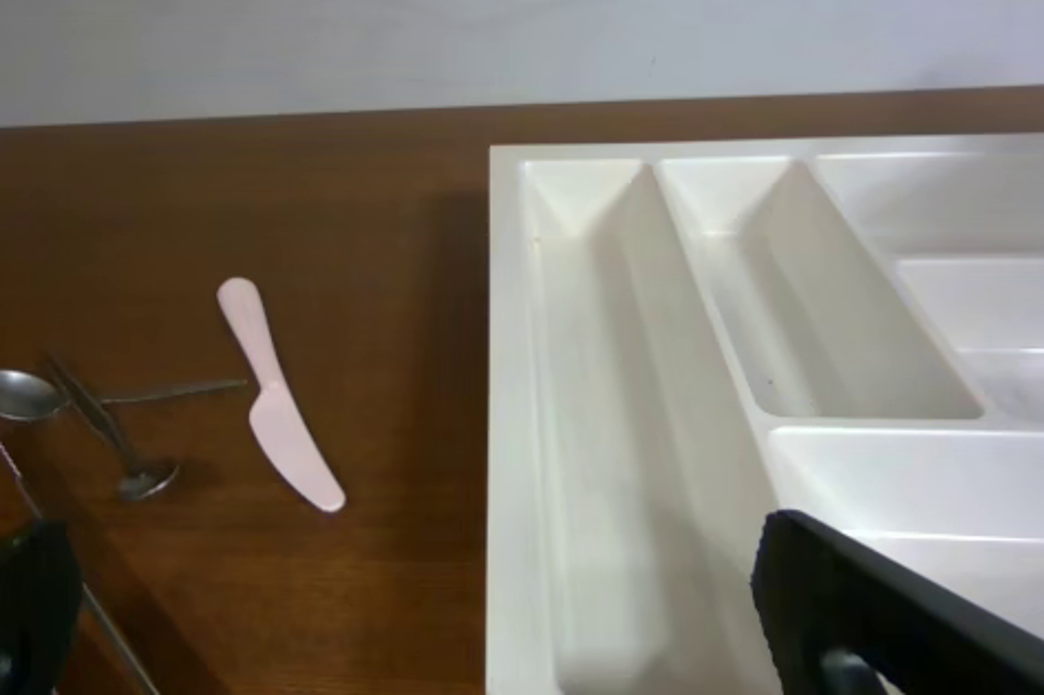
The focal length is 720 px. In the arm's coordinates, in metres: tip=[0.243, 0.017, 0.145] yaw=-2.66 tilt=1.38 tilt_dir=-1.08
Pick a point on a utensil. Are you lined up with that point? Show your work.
Utensil: pixel (146, 477)
Going straight down, the gripper lands: below the picture
Gap right in the picture ≈ -0.126 m
Gap up in the picture ≈ 0.140 m
Picture right, in the arm's axes = (cos(yaw), sin(yaw)) = (cos(-2.66), sin(-2.66)) = (-0.886, -0.463)
Picture up, in the arm's axes = (-sin(yaw), cos(yaw)) = (0.463, -0.886)
Move = gap right × picture right + gap up × picture up = -0.126 × (-0.886, -0.463) + 0.140 × (0.463, -0.886) = (0.176, -0.066) m
New position = tip + move = (0.243, 0.017) + (0.176, -0.066) = (0.419, -0.049) m
Length of the move = √(0.176² + (-0.066)²) = 0.188 m
Lined up (within 0.02 m)? 0.188 ≥ 0.02, so no
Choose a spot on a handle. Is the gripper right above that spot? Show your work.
Handle: pixel (239, 298)
Going straight down, the gripper lands: below the picture
Gap right in the picture ≈ -0.112 m
Gap up in the picture ≈ 0.265 m
Picture right, in the arm's axes = (cos(yaw), sin(yaw)) = (cos(-2.66), sin(-2.66)) = (-0.886, -0.463)
Picture up, in the arm's axes = (-sin(yaw), cos(yaw)) = (0.463, -0.886)
Move = gap right × picture right + gap up × picture up = -0.112 × (-0.886, -0.463) + 0.265 × (0.463, -0.886) = (0.222, -0.183) m
New position = tip + move = (0.243, 0.017) + (0.222, -0.183) = (0.465, -0.166) m
Length of the move = √(0.222² + (-0.183)²) = 0.288 m
Lined up (within 0.02 m)? 0.288 ≥ 0.02, so no
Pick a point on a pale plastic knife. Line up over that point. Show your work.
Pale plastic knife: pixel (274, 418)
Going straight down, the gripper lands: below the picture
Gap right in the picture ≈ -0.077 m
Gap up in the picture ≈ 0.173 m
Picture right, in the arm's axes = (cos(yaw), sin(yaw)) = (cos(-2.66), sin(-2.66)) = (-0.886, -0.463)
Picture up, in the arm's axes = (-sin(yaw), cos(yaw)) = (0.463, -0.886)
Move = gap right × picture right + gap up × picture up = -0.077 × (-0.886, -0.463) + 0.173 × (0.463, -0.886) = (0.148, -0.118) m
New position = tip + move = (0.243, 0.017) + (0.148, -0.118) = (0.391, -0.101) m
Length of the move = √(0.148² + (-0.118)²) = 0.189 m
Lined up before moving (within 0.02 m)? 0.189 ≥ 0.02, so no
